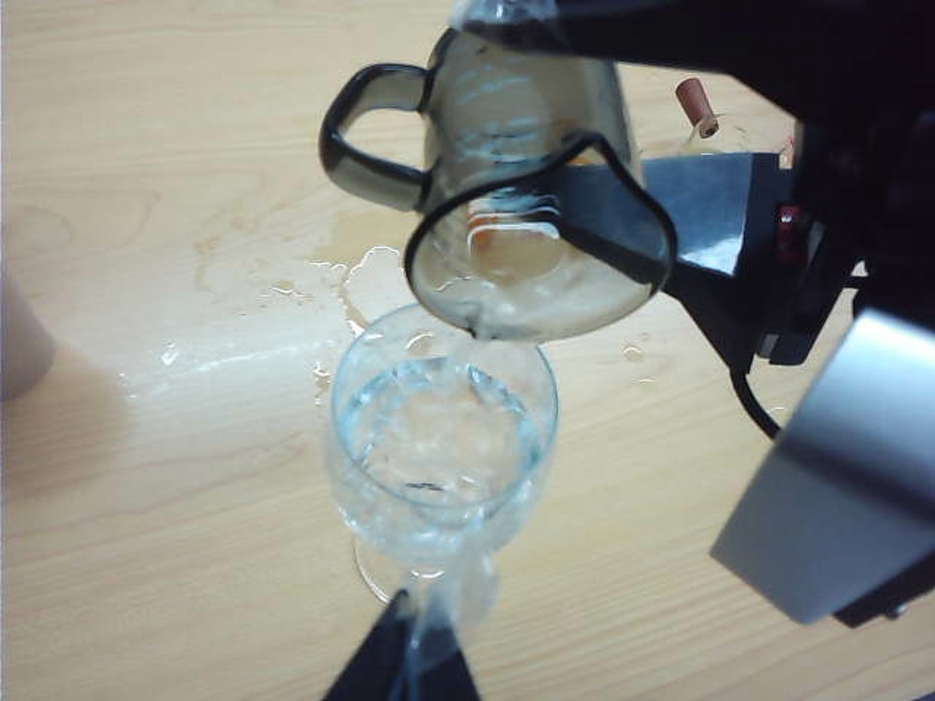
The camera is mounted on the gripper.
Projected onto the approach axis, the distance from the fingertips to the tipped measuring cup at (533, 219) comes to 7.7 centimeters.
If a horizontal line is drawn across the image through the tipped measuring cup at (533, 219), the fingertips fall below it.
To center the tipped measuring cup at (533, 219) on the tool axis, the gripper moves 2.0 centimeters to the right and 3.4 centimeters up.
